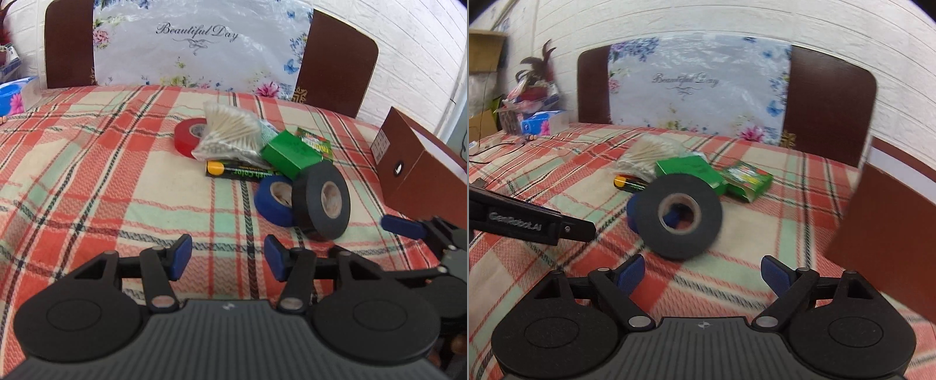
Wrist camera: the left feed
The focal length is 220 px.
Is the spot at 230,175 more than 50 centimeters from where the picture was taken? nope
Which is farther out, the flowered plastic cover at 201,44 or the black marker pack at 237,173? the flowered plastic cover
What's the z-distance of the green box at 288,153 from the camera? 22.0 centimeters
